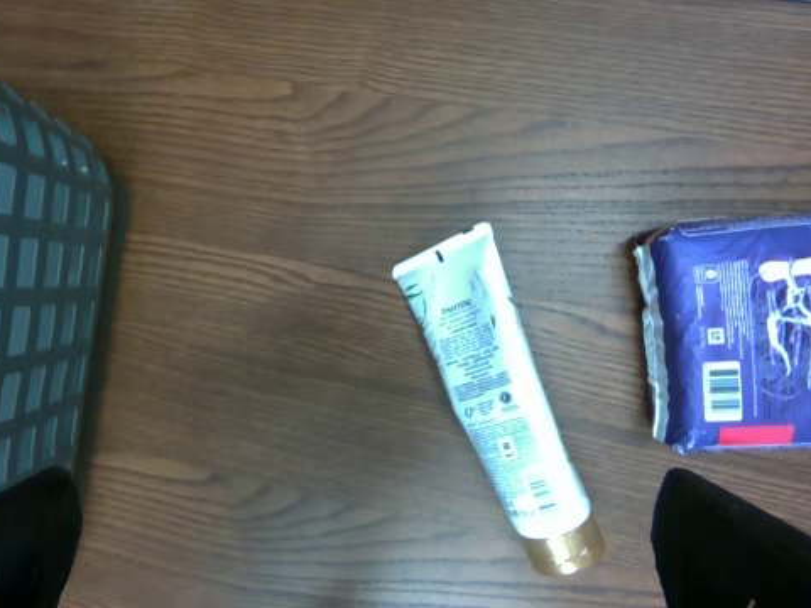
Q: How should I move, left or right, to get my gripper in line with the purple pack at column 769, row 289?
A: right
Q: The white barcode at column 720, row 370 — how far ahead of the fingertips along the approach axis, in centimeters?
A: 18.2
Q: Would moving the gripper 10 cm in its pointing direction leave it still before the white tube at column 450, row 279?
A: yep
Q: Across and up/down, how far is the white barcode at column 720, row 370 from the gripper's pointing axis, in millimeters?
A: right 199; down 91
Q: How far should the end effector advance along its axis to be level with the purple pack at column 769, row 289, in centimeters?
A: 19.5
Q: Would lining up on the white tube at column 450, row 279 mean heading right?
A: yep
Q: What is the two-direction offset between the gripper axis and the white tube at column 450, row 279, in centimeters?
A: right 5.9; down 6.6
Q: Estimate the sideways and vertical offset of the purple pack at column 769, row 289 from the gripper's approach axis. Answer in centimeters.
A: right 22.1; down 4.8
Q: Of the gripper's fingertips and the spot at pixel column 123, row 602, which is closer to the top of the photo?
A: the gripper's fingertips
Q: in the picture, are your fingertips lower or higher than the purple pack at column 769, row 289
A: lower
